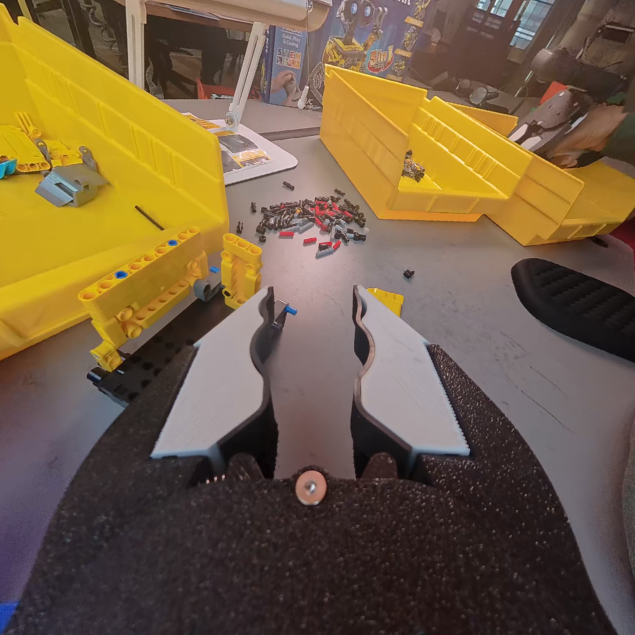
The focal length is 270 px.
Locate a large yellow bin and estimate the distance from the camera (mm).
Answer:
[101, 152], 256 mm

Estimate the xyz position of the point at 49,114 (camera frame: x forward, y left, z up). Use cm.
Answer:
(27.8, 27.6, 20.8)

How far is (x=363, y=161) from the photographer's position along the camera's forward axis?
0.38m

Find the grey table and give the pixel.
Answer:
(449,343)

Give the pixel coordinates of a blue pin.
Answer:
(292,311)

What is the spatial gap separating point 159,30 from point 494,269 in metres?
2.29

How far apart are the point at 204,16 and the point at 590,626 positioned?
2023mm

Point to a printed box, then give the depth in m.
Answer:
[362, 47], 0.548 m

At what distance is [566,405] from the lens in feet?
0.78

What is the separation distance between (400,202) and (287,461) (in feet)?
1.02

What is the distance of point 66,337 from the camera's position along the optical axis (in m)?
0.18

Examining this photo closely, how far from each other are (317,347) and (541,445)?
18.8cm

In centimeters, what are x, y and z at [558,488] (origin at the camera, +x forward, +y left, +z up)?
(18.8, -16.8, -12.0)

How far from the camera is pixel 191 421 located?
0.07 m

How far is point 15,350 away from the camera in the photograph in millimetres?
159

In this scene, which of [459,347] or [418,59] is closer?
[459,347]

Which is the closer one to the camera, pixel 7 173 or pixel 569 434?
pixel 569 434

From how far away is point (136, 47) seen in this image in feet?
0.82

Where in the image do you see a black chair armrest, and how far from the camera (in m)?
(581, 308), 0.307 m

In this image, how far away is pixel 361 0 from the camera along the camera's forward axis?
492 mm

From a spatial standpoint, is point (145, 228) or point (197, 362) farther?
point (145, 228)

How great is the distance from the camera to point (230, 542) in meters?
0.04
